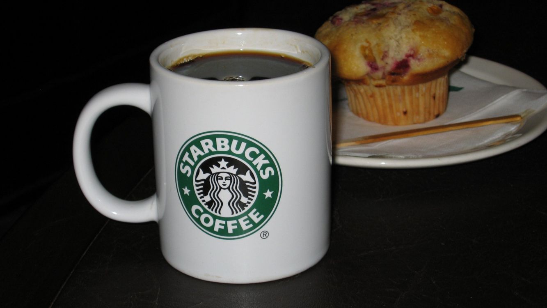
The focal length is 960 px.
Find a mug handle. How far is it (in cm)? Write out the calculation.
Pixel: (85, 155)
Endpoints: (106, 88), (113, 219)
Apparent size = sqrt((113 - 106)**2 + (219 - 88)**2) = 131 px
Actual size ~ 5.8 cm
Distance from the camera = focal length * actual size / apparent size = 960 * 5.8 / 131 = 42.5 cm
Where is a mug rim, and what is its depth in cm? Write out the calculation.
Pixel: (239, 31)
Endpoints: (149, 57), (330, 54)
Apparent size = sqrt((330 - 149)**2 + (57 - 54)**2) = 181 px
Actual size ~ 7.9 cm
Distance from the camera = focal length * actual size / apparent size = 960 * 7.9 / 181 = 41.9 cm
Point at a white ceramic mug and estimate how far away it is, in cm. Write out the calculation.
Pixel: (233, 153)
Endpoints: (200, 33), (257, 280)
Apparent size = sqrt((257 - 200)**2 + (280 - 33)**2) = 253 px
Actual size ~ 10.9 cm
Distance from the camera = focal length * actual size / apparent size = 960 * 10.9 / 253 = 41.4 cm
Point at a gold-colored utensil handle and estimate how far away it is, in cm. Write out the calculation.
Pixel: (428, 131)
Endpoints: (336, 144), (521, 116)
Apparent size = sqrt((521 - 336)**2 + (144 - 116)**2) = 187 px
Actual size ~ 11.4 cm
Distance from the camera = focal length * actual size / apparent size = 960 * 11.4 / 187 = 58.5 cm
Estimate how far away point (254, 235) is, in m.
0.414
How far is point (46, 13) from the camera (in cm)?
71.2
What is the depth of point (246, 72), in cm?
43.1
